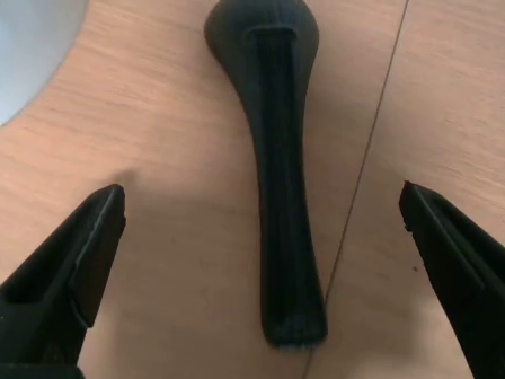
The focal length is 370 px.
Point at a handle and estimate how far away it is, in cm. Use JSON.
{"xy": [292, 300], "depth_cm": 13.0}
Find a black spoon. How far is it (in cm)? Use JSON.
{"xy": [259, 32], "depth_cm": 14.9}
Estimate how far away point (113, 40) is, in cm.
16.3
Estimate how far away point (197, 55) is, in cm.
16.3
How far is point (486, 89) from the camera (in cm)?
16.0
